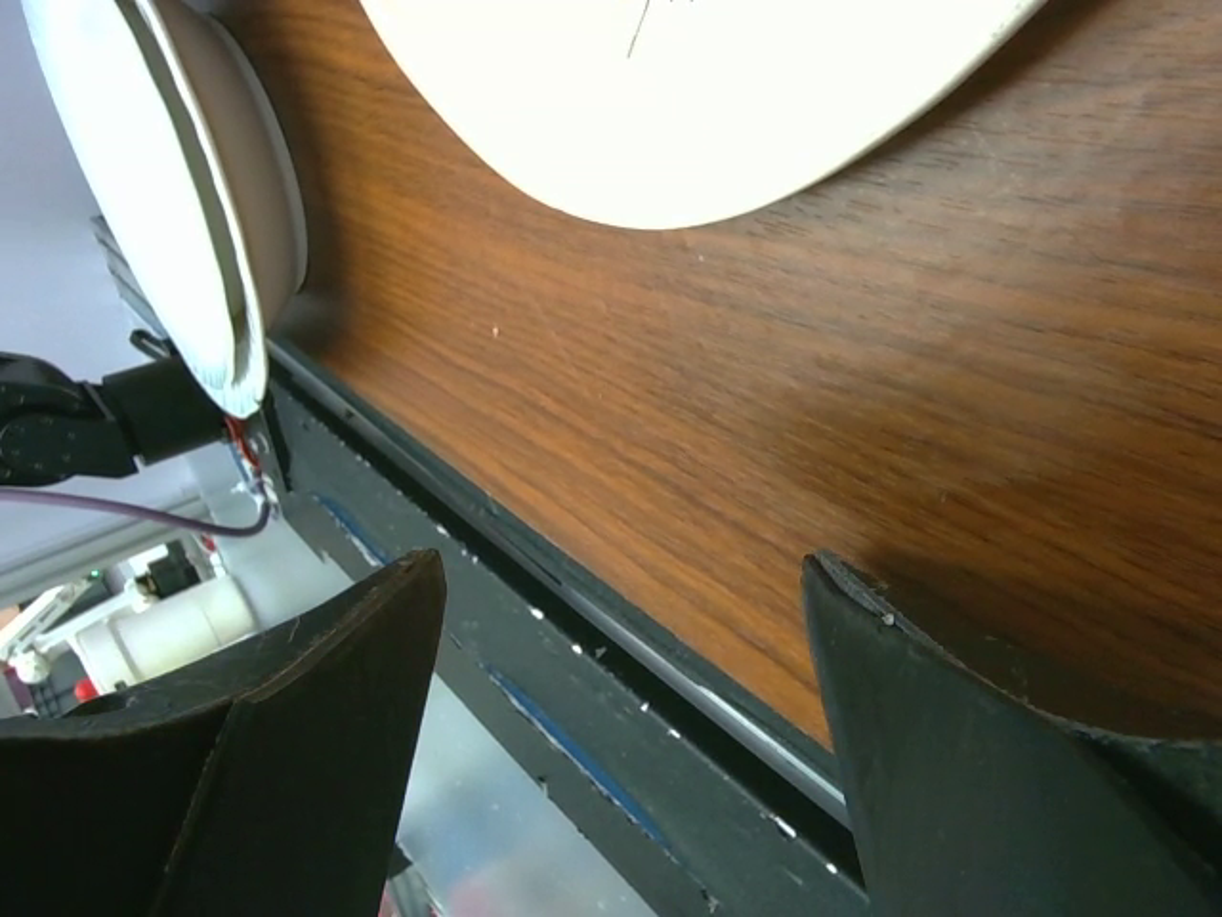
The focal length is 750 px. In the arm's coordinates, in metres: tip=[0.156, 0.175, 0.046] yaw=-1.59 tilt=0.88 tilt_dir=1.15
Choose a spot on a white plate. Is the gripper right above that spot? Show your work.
White plate: at (634, 113)
Spot straight below the gripper: (743, 490)
Error right in the picture ≈ -0.024 m
Error up in the picture ≈ 0.077 m
Picture right, in the arm's axes = (cos(yaw), sin(yaw)) = (cos(-1.59), sin(-1.59)) = (-0.019, -1.000)
Picture up, in the arm's axes = (-sin(yaw), cos(yaw)) = (1.000, -0.019)
Move = error right · picture right + error up · picture up = -0.024 · (-0.019, -1.000) + 0.077 · (1.000, -0.019) = (0.077, 0.023) m
Target = tip + move = (0.156, 0.175) + (0.077, 0.023) = (0.233, 0.198) m
Distance to move = √(0.077² + 0.023²) = 0.080 m
Lined up (within 0.02 m)? 0.080 ≥ 0.02, so no
